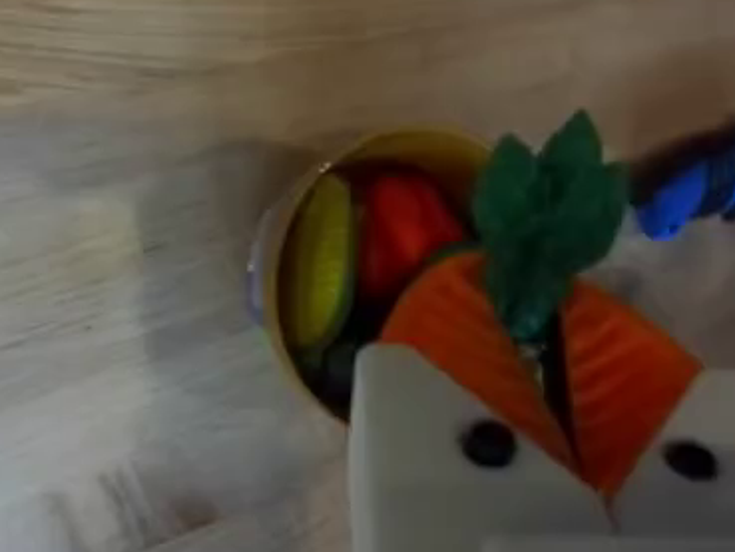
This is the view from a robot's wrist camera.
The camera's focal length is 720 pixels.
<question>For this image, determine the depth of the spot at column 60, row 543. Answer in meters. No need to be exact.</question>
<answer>0.35</answer>
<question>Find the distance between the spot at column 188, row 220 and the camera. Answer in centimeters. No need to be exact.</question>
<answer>38</answer>
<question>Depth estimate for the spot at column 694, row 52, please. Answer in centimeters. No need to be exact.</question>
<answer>52</answer>
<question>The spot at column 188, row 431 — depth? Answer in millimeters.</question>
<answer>374</answer>
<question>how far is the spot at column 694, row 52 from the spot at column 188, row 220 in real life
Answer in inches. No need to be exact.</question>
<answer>15</answer>
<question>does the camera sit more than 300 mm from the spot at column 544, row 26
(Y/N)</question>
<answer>Y.</answer>
